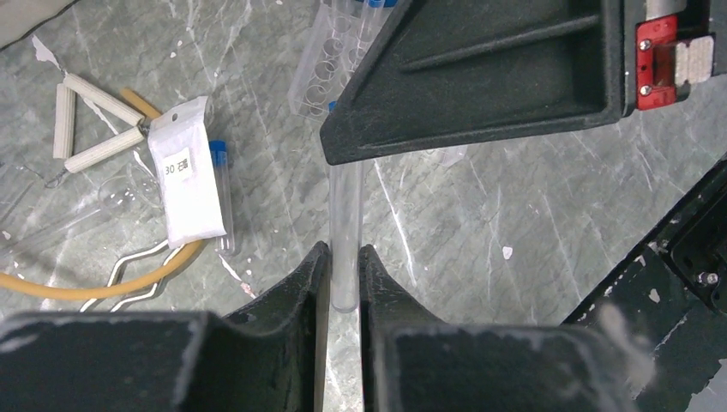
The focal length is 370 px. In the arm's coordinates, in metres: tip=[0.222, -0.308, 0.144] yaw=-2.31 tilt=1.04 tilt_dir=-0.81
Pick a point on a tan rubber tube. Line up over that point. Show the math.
Tan rubber tube: at (23, 287)
Spot straight below the gripper: (347, 251)
Gap right in the image ≈ -0.192 m
Gap up in the image ≈ -0.022 m
Image right, in the arm's axes = (cos(yaw), sin(yaw)) = (cos(-2.31), sin(-2.31)) = (-0.674, -0.739)
Image up, in the arm's axes = (-sin(yaw), cos(yaw)) = (0.739, -0.674)
Move = gap right × image right + gap up × image up = -0.192 × (-0.674, -0.739) + (-0.022) × (0.739, -0.674) = (0.113, 0.157) m
New position = tip + move = (0.222, -0.308) + (0.113, 0.157) = (0.335, -0.151) m
Distance to move = √(0.113² + 0.157²) = 0.193 m
Lined up before the move (within 0.02 m)? 0.193 ≥ 0.02, so no
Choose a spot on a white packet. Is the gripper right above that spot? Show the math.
White packet: at (177, 133)
Spot straight below the gripper: (347, 251)
Gap right in the image ≈ -0.108 m
Gap up in the image ≈ 0.081 m
Image right, in the arm's axes = (cos(yaw), sin(yaw)) = (cos(-2.31), sin(-2.31)) = (-0.674, -0.739)
Image up, in the arm's axes = (-sin(yaw), cos(yaw)) = (0.739, -0.674)
Move = gap right × image right + gap up × image up = -0.108 × (-0.674, -0.739) + 0.081 × (0.739, -0.674) = (0.133, 0.025) m
New position = tip + move = (0.222, -0.308) + (0.133, 0.025) = (0.355, -0.283) m
Distance to move = √(0.133² + 0.025²) = 0.135 m
Lined up (within 0.02 m)? 0.135 ≥ 0.02, so no
